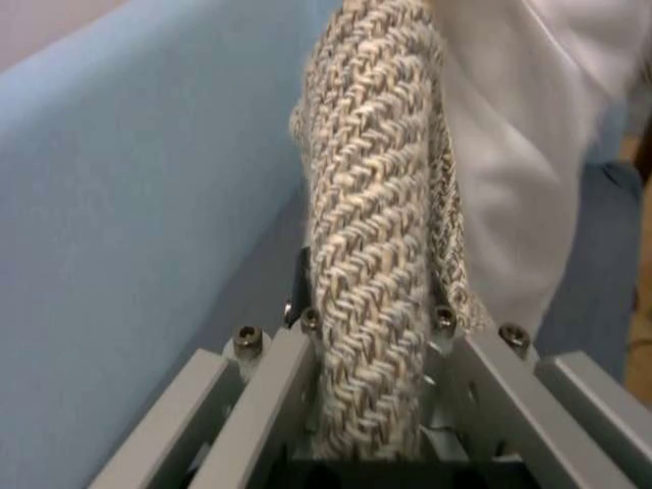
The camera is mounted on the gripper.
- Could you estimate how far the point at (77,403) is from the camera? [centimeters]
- 47.5 cm
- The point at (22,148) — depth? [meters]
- 0.396 m
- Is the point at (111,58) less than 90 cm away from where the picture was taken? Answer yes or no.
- Yes
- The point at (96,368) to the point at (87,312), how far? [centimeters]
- 6.8 cm
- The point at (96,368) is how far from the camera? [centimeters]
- 48.9 cm
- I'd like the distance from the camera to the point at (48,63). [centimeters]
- 43.3 cm
